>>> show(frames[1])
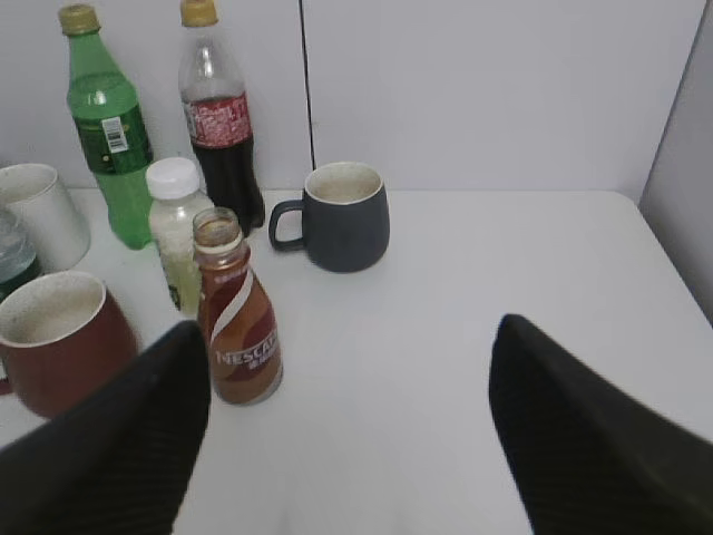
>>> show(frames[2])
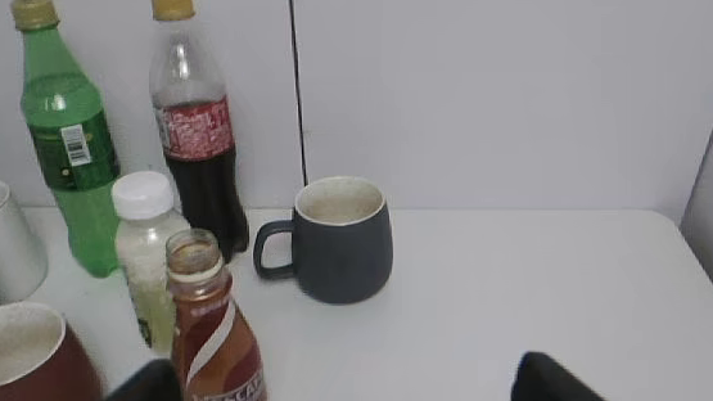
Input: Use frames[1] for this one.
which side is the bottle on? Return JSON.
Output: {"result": "left"}
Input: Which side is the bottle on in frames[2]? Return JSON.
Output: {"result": "left"}
